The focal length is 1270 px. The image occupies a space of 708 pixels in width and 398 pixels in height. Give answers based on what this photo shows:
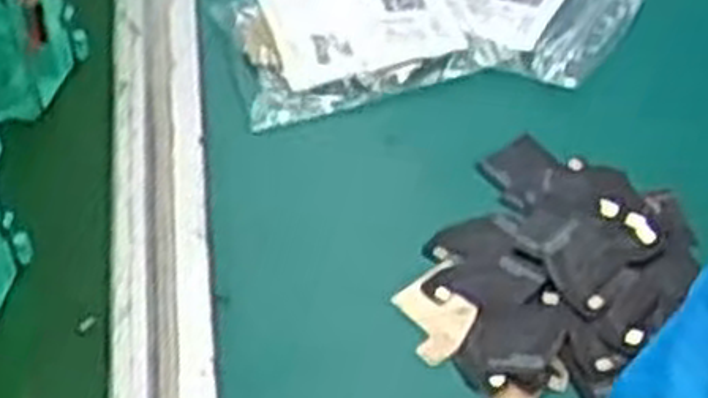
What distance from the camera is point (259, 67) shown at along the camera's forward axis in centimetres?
53.8

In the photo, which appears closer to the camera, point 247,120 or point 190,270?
point 190,270

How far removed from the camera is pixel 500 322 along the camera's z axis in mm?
461

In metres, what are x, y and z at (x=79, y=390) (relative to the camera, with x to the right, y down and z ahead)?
(-0.099, 0.070, 0.459)

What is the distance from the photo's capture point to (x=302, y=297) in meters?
0.470

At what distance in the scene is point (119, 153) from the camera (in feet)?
1.728

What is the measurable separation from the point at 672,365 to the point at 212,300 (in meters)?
0.188

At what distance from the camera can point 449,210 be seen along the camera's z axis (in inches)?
19.51

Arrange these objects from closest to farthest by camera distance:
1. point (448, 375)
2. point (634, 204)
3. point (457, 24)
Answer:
point (448, 375) < point (634, 204) < point (457, 24)

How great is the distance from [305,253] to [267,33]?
11.3 centimetres

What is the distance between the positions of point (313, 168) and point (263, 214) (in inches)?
1.16

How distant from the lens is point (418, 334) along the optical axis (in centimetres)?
45.9

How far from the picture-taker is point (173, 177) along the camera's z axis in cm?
51.5

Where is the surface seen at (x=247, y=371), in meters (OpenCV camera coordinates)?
(-0.038, 0.062, 0.452)

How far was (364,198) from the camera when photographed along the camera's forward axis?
0.500 meters

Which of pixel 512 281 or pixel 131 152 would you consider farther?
pixel 131 152

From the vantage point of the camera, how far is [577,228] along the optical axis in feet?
1.594

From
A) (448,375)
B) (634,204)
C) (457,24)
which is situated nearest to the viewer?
(448,375)

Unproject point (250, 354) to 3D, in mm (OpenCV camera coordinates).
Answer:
(-37, 56, 456)

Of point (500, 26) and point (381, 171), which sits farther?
point (500, 26)

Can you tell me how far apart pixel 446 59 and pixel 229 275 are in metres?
0.139

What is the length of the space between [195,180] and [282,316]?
7.9 cm

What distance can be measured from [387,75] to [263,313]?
0.128m
